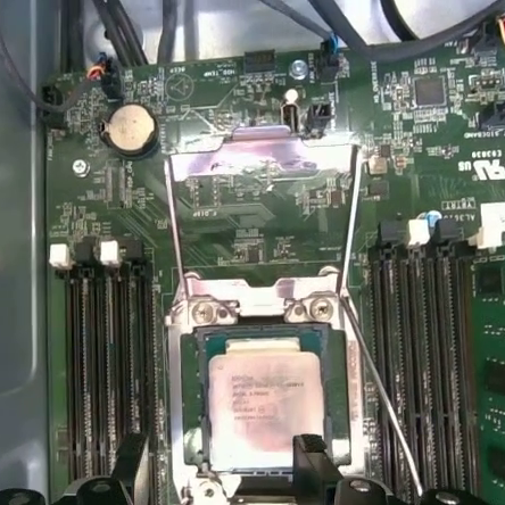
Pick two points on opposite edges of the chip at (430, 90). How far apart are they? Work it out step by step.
True size ≈ 1.2 cm
Endpoints: (414, 92), (443, 90)
Size in pixels = √((443 − 414)² + (92 − 90)²) = 29 px
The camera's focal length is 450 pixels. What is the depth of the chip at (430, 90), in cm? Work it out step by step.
Distance from the camera = focal length × true size ÷ size in pixels = 450 × 1.2 ÷ 29 = 18.6 cm
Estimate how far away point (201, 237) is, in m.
0.188
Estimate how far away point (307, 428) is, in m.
0.170
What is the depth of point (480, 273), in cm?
16.1
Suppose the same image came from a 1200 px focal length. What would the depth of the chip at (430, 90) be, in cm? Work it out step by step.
Distance from the camera = focal length × true size ÷ size in pixels = 1200 × 1.2 ÷ 29 = 49.7 cm
